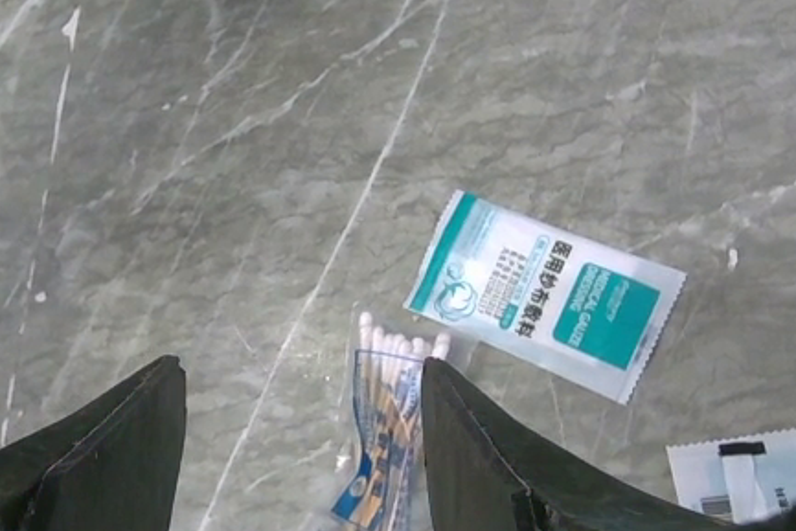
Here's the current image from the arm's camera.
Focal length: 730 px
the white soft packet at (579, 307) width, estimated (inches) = 2.2
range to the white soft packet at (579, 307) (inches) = 11.7
